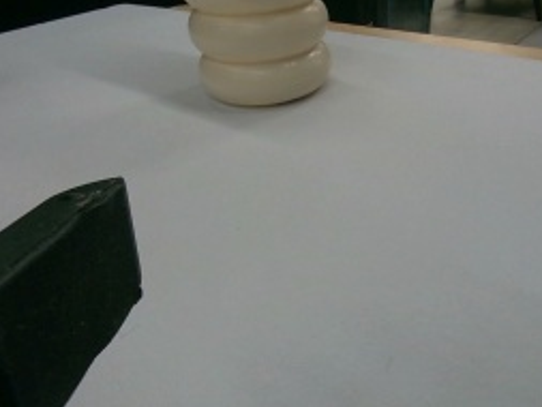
Q: Estimate how far from the lens the spot at 91,210 is. (in millimeters) A rough figure will do. Format: JSON
A: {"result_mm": 78}
Q: Which of the spot at 508,174 and the spot at 343,114 is the camera farther from? Format: JSON
A: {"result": "spot at 343,114"}
Q: At what distance from the camera does the spot at 397,48 appear, in millimeters? A rough figure will do. Format: JSON
A: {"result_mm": 435}
Q: If I'm looking through this camera, how far away is the spot at 131,345, in millimeters? A rough figure will do. Format: JSON
A: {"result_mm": 181}
Q: I'd like the distance from the camera to the spot at 215,337. (in millimeters) A rough figure will do. Format: JSON
A: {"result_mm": 178}
Q: Give me the depth of the spot at 440,375. (in millimeters) A rough figure will do. Format: JSON
A: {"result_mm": 149}
